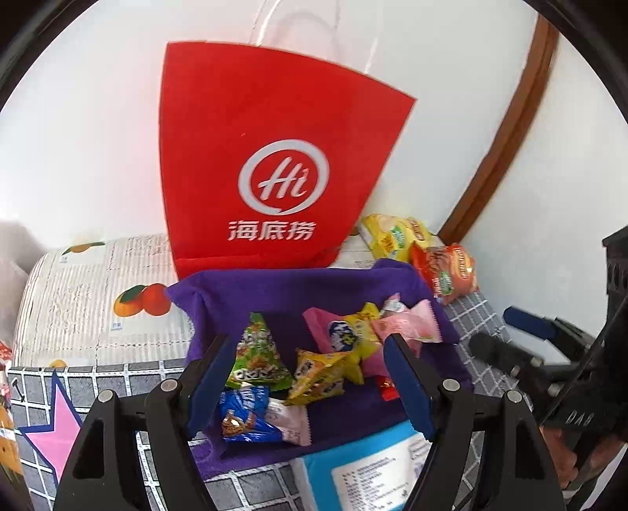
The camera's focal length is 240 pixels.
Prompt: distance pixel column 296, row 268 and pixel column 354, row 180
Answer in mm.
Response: They're about 141 millimetres apart.

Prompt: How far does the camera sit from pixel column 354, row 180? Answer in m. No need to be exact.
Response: Pixel column 354, row 180 sits about 0.24 metres away.

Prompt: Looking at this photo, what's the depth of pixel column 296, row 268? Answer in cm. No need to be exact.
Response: I'd estimate 32 centimetres.

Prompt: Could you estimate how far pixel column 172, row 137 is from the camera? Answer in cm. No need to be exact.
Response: Its depth is about 14 centimetres.

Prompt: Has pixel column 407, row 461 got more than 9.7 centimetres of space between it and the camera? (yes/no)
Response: Yes.

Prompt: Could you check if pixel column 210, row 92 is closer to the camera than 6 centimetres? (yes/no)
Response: No.

